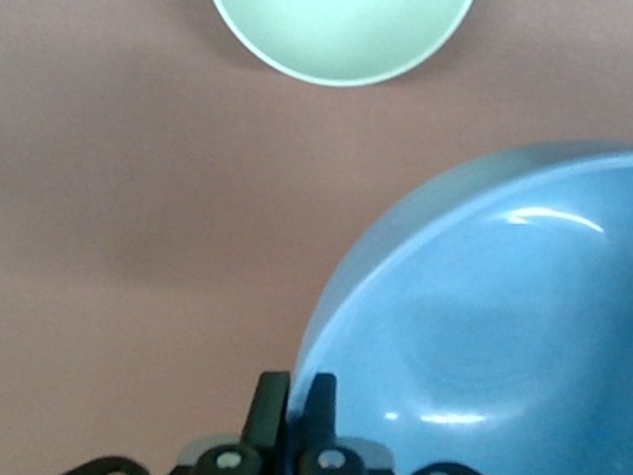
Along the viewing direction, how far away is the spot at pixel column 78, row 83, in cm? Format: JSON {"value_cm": 36.8}
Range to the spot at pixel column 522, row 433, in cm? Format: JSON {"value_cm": 20.1}
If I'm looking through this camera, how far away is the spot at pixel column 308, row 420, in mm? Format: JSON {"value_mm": 140}
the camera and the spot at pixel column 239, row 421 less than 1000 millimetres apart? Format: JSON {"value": true}
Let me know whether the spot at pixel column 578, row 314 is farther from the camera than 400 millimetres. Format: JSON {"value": false}
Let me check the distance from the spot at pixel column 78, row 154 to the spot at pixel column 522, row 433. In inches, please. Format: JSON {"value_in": 11.5}
